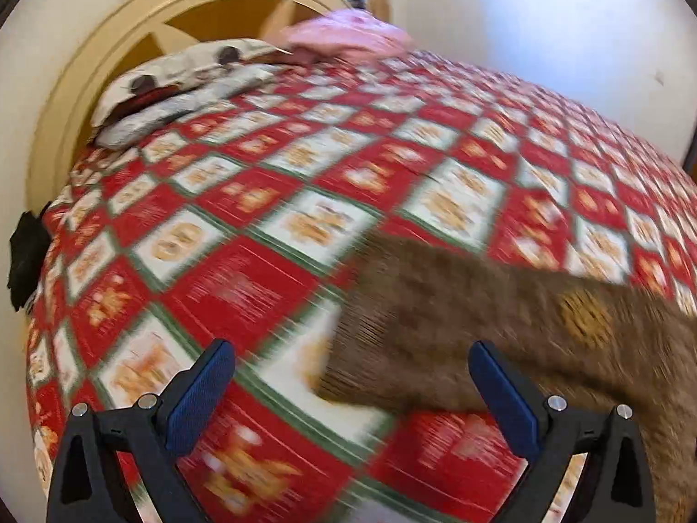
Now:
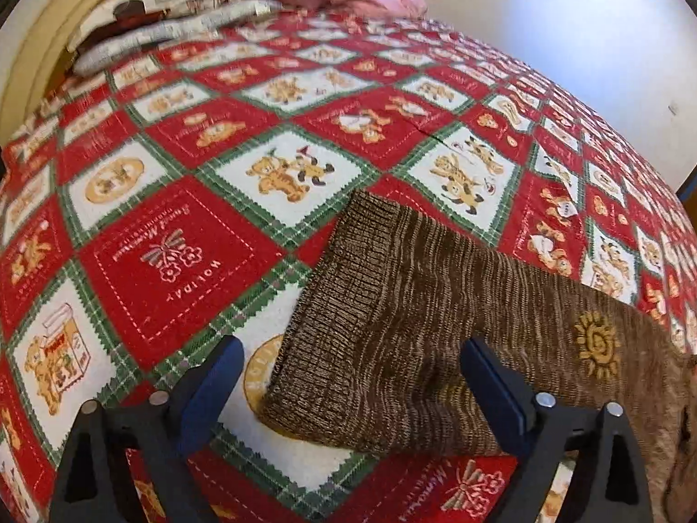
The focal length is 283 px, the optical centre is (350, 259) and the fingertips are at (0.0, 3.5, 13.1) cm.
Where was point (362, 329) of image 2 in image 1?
[381, 326]
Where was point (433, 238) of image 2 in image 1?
[431, 258]
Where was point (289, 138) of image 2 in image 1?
[311, 197]
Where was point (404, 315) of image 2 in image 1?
[412, 313]
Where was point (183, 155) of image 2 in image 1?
[232, 219]
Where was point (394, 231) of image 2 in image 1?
[399, 258]
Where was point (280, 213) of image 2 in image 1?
[315, 254]
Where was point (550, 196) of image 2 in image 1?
[534, 204]
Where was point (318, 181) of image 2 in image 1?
[339, 228]
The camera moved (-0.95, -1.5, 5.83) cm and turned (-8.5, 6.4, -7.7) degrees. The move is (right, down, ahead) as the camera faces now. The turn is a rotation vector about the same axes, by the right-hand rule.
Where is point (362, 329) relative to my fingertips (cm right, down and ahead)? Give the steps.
In image 1: (381, 326)
Lens distortion: small
Corrected for the turn = (381, 326) rotated by (8.5, -6.4, 7.7) degrees = (343, 284)
Shift in y = 284 − 329 = -45 px
Pixels from centre = 284 − 259 = 25 px
Depth = (focal length × move down − pixels from centre × move ahead) ÷ shift = (283 × (-1.5) − 25 × 5.83) ÷ (-45) = (-424.5 − 145.75) ÷ (-45) = -570.25 ÷ (-45) = 12.7 cm
Right of the camera = (x − centre x) × depth ÷ focal length = (362 − 350) × 12.7 ÷ 283 = 0.5 cm
Down from the camera = (y − centre y) × depth ÷ focal length = (329 − 259) × 12.7 ÷ 283 = 3.1 cm
From the fingertips = (right, down, depth) − fingertips = (0.5, 3.1, 12.7) − (0.0, 3.5, 13.1) = (0.5, -0.4, -0.4) cm
Between the fingers? yes
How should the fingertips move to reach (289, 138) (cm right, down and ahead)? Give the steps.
In image 1: (311, 197)
Lens distortion: small
Corrected for the turn = (311, 197) rotated by (8.5, -6.4, 7.7) degrees = (288, 142)
Shift in y = 142 − 138 = 4 px, too small to triangulate
Estimated depth ≈ 19.8 cm
Right of the camera ≈ -4.7 cm
Down from the camera ≈ -9.2 cm
From the fingertips = (right, down, depth) − fingertips = (-4.7, -9.2, 19.8) − (0.0, 3.5, 13.1) = (-4.7, -12.7, 6.7) cm
Between the fingers? no
